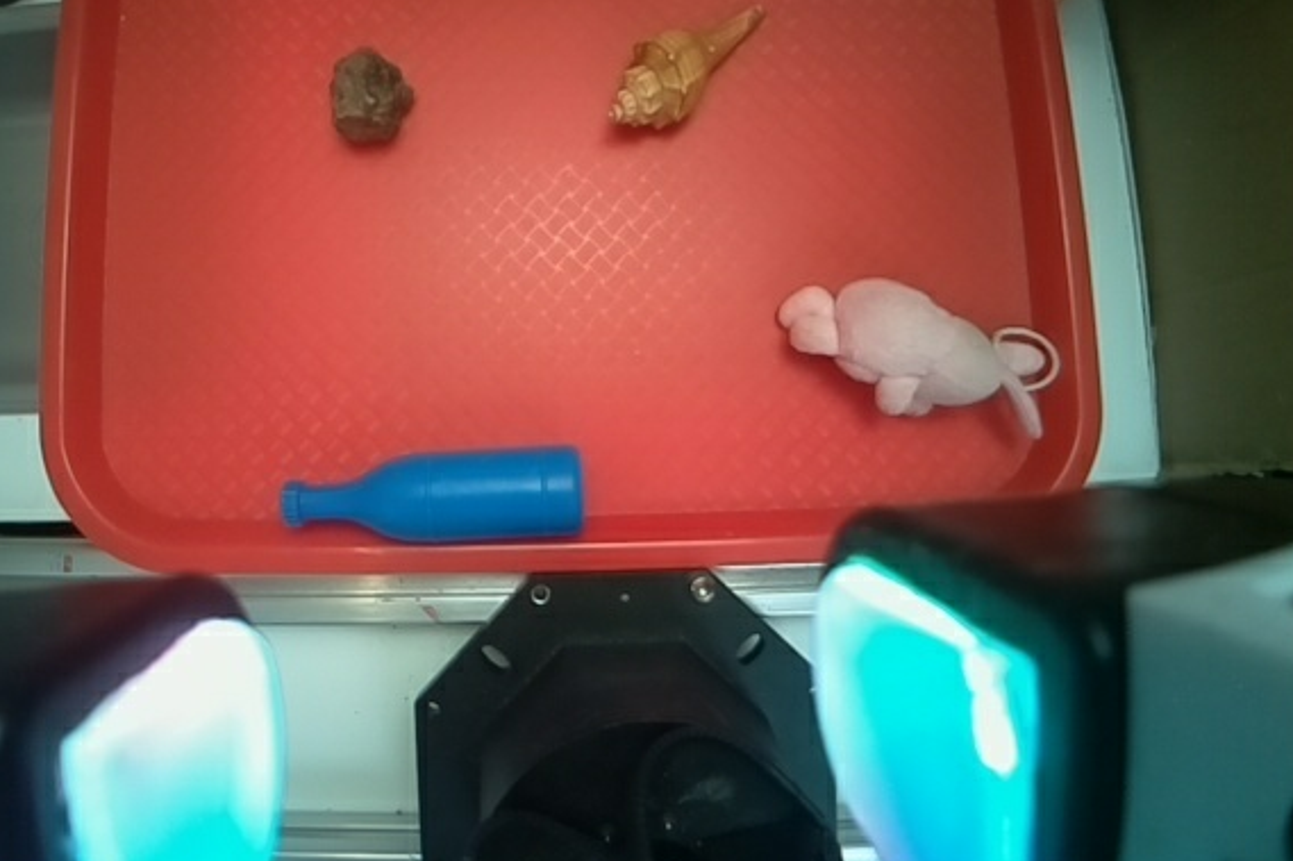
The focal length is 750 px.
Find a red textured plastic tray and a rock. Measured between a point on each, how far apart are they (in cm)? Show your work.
Red textured plastic tray: at (548, 321), depth ≈ 29.5 cm
Rock: at (373, 94), depth ≈ 28.6 cm
Gap across the image ≈ 11.0 cm
Depth gap = 29.5 - 28.6 = 0.9 cm
Distance = √(gap across the image² + depth gap²) = √(11.0² + 0.9²) = 11.0 cm
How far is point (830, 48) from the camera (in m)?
0.30
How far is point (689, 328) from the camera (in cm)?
29.4
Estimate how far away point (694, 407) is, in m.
0.29
